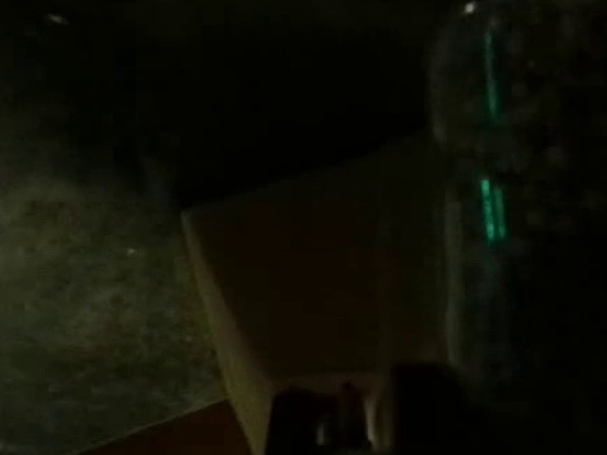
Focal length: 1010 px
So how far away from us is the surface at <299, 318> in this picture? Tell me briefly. 13.6 inches, roughly.
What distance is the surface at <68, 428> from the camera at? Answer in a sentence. That's 17.6 inches.
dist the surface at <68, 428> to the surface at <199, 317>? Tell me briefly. Approximately 3.0 inches.
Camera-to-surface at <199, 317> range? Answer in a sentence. It's about 17.3 inches away.
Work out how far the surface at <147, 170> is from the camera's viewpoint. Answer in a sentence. I'd estimate 15.5 inches.
